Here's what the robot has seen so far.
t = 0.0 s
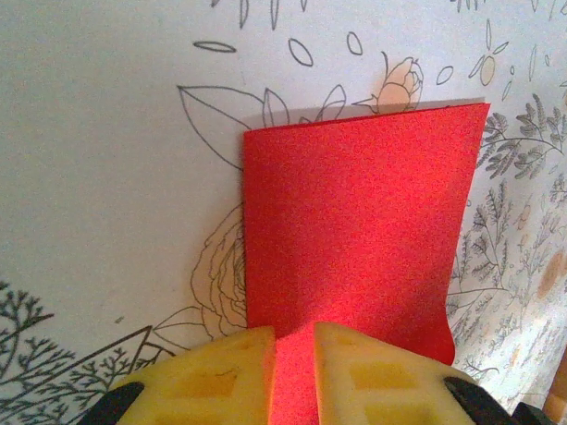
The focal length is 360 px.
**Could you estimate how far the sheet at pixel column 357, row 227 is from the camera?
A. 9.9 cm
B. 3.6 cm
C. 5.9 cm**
A. 9.9 cm

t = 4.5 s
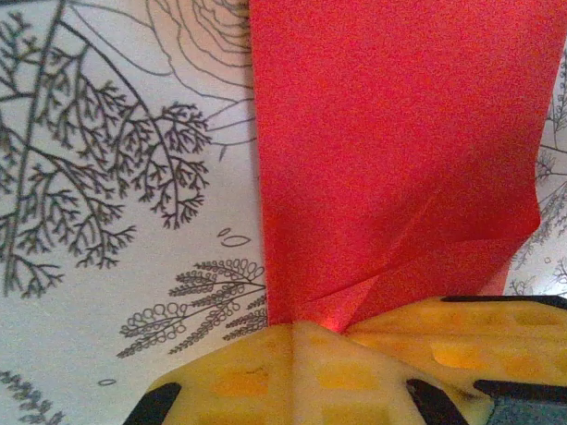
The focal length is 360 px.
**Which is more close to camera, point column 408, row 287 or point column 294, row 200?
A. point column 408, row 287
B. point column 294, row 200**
B. point column 294, row 200

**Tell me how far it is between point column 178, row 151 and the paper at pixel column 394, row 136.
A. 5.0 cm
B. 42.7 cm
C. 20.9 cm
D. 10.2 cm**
A. 5.0 cm

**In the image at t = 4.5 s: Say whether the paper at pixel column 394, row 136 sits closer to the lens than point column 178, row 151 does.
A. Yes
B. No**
B. No

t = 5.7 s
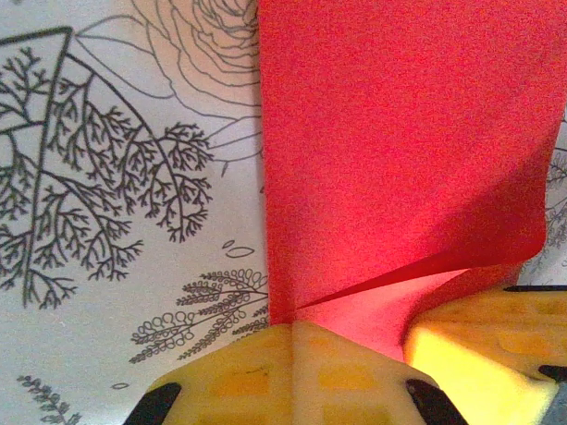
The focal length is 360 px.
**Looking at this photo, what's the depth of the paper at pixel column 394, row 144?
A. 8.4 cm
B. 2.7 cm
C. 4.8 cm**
A. 8.4 cm

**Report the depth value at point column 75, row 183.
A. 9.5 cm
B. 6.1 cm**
B. 6.1 cm

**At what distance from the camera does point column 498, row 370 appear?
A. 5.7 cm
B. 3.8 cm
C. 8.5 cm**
C. 8.5 cm

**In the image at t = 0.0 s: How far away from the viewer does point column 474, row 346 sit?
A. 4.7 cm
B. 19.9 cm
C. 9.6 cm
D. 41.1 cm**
B. 19.9 cm

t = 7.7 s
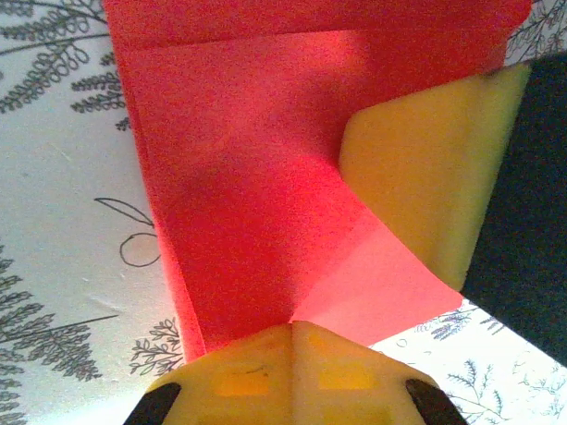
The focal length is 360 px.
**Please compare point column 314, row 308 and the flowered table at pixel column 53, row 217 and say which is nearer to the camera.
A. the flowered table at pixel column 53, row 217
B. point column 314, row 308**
A. the flowered table at pixel column 53, row 217

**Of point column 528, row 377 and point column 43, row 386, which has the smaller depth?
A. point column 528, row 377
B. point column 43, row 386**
B. point column 43, row 386

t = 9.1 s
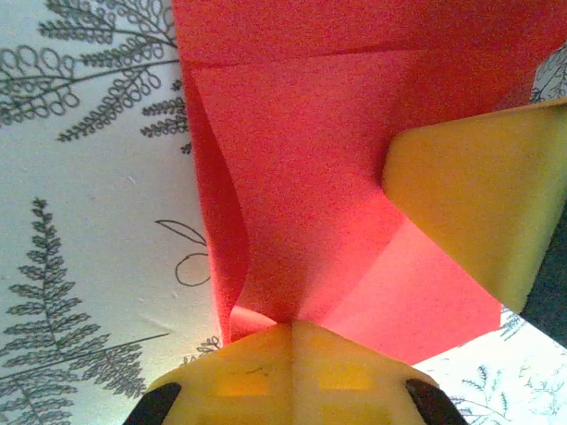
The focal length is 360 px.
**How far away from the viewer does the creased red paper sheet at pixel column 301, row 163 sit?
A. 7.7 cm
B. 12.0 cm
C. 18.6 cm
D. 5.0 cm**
A. 7.7 cm

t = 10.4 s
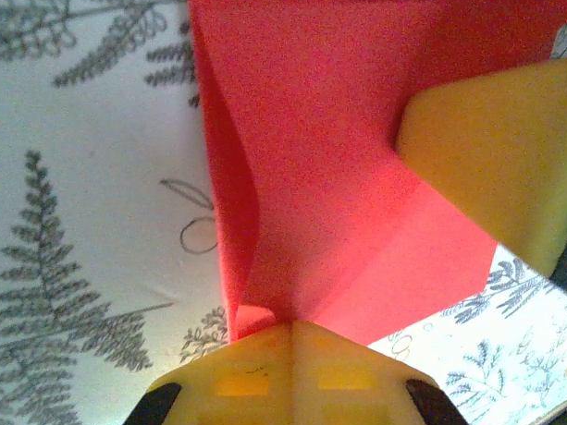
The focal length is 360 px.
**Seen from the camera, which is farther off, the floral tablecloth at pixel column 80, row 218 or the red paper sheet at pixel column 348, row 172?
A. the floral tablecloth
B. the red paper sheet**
B. the red paper sheet

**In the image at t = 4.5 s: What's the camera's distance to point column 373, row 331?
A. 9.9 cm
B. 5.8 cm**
A. 9.9 cm

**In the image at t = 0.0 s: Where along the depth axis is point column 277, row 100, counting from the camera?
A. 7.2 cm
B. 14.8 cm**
A. 7.2 cm

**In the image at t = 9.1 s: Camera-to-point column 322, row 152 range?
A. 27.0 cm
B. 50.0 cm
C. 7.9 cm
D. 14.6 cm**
C. 7.9 cm

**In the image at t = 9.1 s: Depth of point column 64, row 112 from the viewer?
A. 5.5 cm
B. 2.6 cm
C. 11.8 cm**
A. 5.5 cm

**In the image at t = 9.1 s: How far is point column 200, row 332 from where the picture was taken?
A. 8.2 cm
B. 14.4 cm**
A. 8.2 cm

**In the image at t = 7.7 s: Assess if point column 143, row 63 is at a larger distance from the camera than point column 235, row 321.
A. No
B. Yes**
A. No

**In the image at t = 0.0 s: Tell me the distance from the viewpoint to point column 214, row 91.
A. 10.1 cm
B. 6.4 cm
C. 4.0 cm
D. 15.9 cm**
B. 6.4 cm

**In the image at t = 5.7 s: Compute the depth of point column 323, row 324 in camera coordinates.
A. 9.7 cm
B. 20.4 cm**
A. 9.7 cm

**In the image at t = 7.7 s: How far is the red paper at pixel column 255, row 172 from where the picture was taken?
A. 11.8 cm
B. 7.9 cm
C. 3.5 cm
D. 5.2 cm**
B. 7.9 cm

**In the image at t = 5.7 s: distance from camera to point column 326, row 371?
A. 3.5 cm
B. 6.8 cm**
B. 6.8 cm

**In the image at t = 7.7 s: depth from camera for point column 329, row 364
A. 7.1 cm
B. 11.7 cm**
A. 7.1 cm

